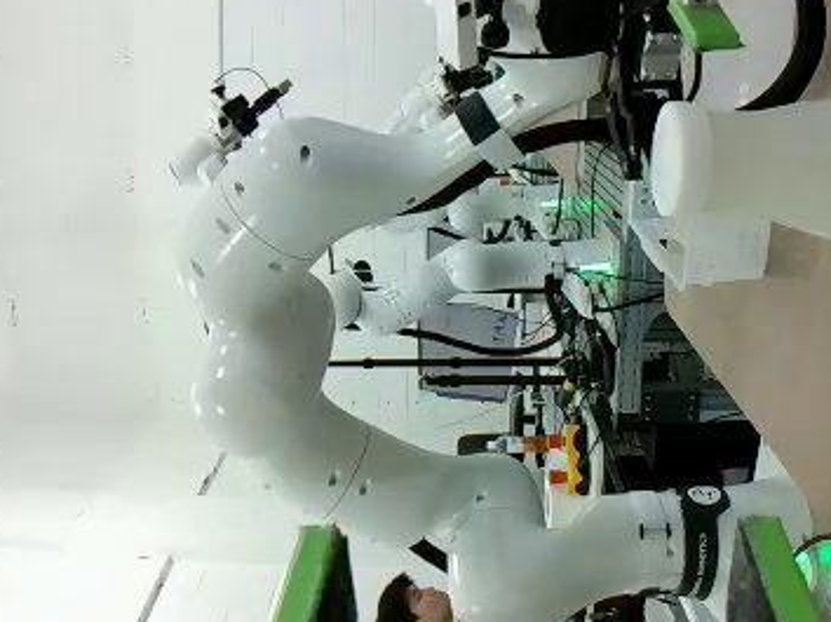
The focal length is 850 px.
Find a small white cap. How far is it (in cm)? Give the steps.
Position in the image: (684, 130)
Endpoints: (681, 104), (681, 214)
Apparent size = 214 − 104 = 110 px
Actual size ≈ 4.9 cm
Distance = focal length × actual size ÷ apparent size = 850 × 4.9 ÷ 110 = 37.9 cm
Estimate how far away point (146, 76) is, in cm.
398.9
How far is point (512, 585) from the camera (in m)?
0.79
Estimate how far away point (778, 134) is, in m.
0.36
